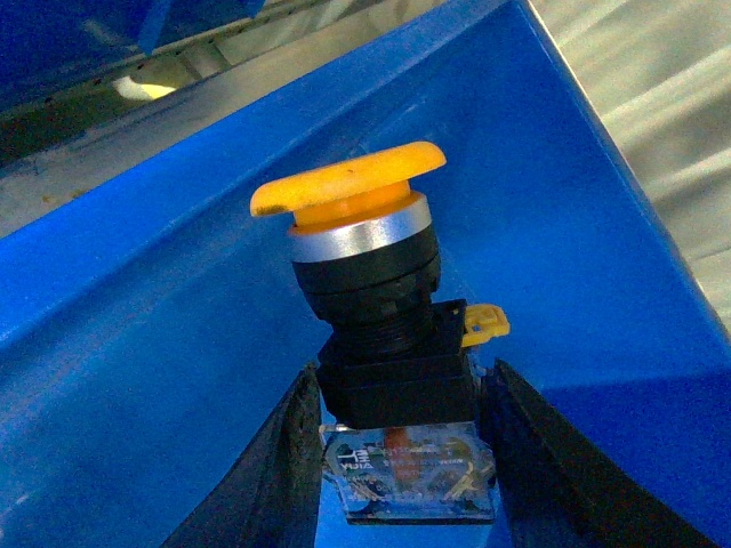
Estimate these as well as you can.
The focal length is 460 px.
Operator: Could you estimate how far the spot at column 504, row 488 is from the camera?
Robot: 8.5 centimeters
Operator: Check if the spot at column 227, row 324 is closer to camera than the spot at column 444, row 349.
Robot: no
Operator: the depth at the spot at column 321, row 377?
Robot: 9.0 centimeters
Operator: Need to know the nearer one: the spot at column 214, row 502 or the spot at column 352, row 70.
Robot: the spot at column 214, row 502
Operator: How much farther from the camera is the spot at column 618, row 171 than the yellow button near column 362, row 258?
Robot: 21.3 centimeters
Operator: Estimate how far the spot at column 227, row 324 lies from the yellow button near column 362, row 258 in the physical scene.
Robot: 21.9 centimeters
